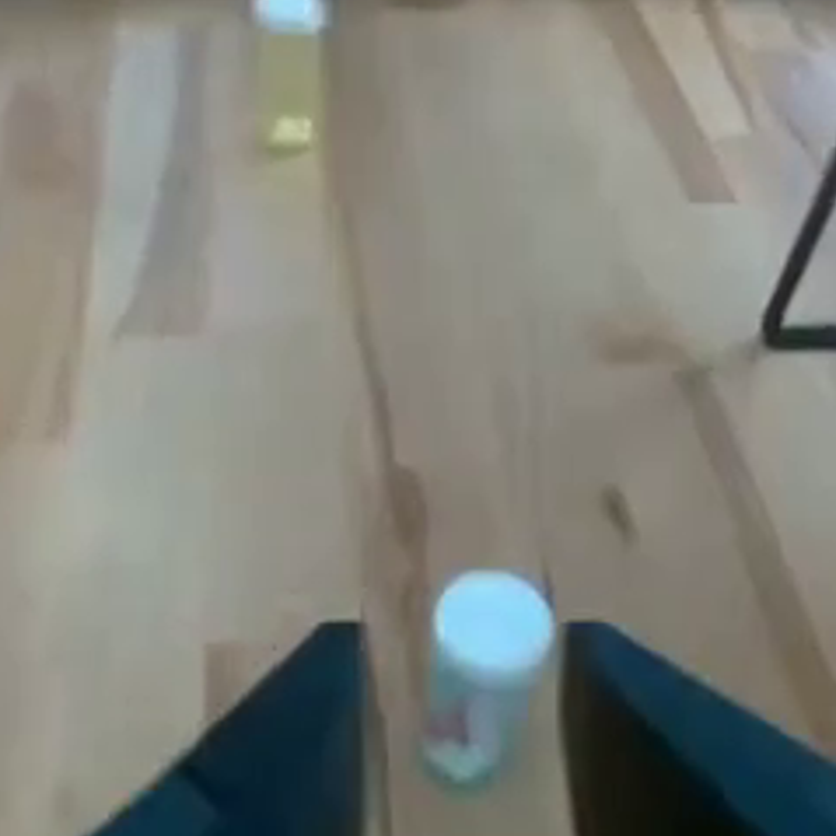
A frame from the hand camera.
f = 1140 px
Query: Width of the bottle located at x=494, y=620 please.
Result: Approx. 24 millimetres.
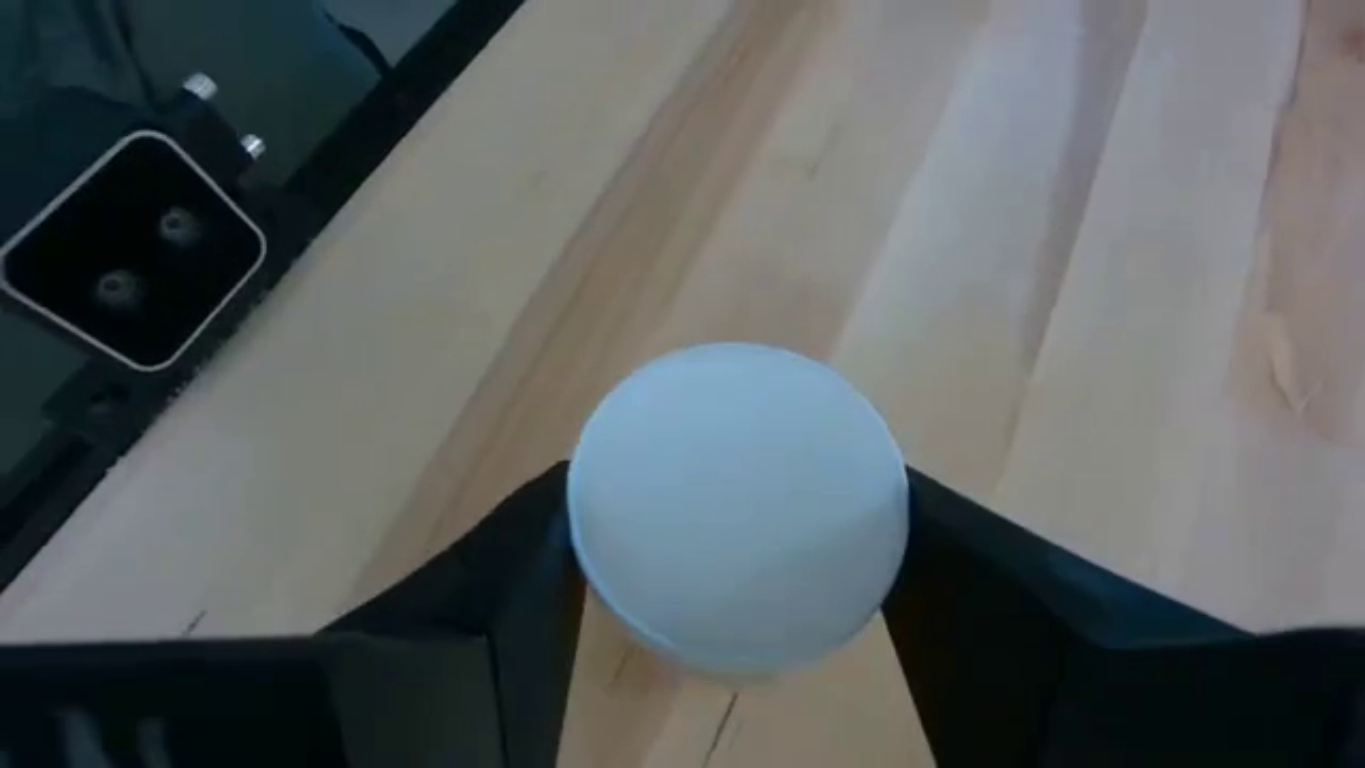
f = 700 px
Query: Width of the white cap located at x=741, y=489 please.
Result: Approx. 43 millimetres.
